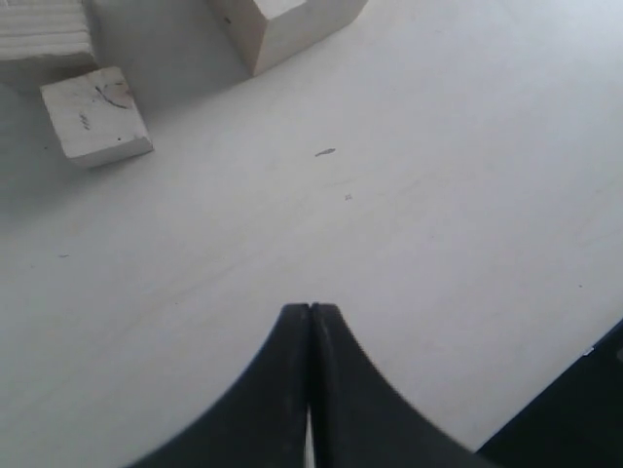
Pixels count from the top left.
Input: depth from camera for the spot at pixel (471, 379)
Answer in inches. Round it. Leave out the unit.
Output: 13
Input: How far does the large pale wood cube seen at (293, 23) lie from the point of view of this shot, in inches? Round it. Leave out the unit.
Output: 10
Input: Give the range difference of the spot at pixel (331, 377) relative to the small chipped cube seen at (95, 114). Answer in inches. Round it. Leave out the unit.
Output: -6
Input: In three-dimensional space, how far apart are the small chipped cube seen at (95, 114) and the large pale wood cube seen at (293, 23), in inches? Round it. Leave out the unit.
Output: 4
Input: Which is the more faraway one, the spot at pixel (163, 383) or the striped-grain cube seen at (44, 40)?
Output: spot at pixel (163, 383)
